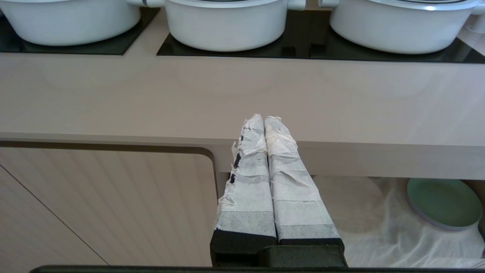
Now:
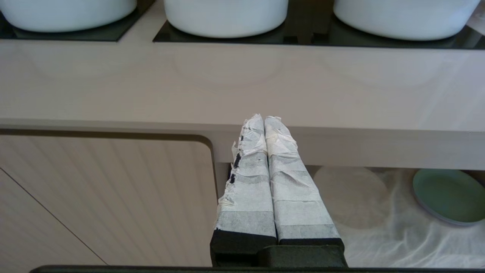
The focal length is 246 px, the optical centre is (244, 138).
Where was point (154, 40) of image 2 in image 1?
[157, 53]
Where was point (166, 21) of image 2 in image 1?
[169, 34]
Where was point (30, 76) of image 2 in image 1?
[41, 90]
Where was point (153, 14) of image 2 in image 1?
[156, 27]
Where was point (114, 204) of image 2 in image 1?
[120, 211]
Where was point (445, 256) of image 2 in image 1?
[437, 259]
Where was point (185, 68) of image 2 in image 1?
[187, 82]
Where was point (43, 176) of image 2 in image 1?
[53, 184]
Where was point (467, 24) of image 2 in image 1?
[457, 37]
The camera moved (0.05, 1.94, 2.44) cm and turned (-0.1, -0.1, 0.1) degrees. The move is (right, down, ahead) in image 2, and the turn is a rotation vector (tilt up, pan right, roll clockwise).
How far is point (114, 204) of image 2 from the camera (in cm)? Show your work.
In image 1: (120, 211)
Lens distortion: small
With the camera's turn undone = (120, 211) rotated by (0.1, 0.1, -0.1) degrees = (121, 211)
Shift in x = 121 − 114 = 7 px, too small to triangulate
Estimated depth ≈ 51.5 cm
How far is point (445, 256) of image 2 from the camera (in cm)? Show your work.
In image 1: (437, 259)
Lens distortion: small
With the camera's turn undone = (437, 259) rotated by (0.1, 0.1, -0.1) degrees = (438, 258)
Shift in x = 438 − 445 = -7 px, too small to triangulate
Estimated depth ≈ 68.2 cm
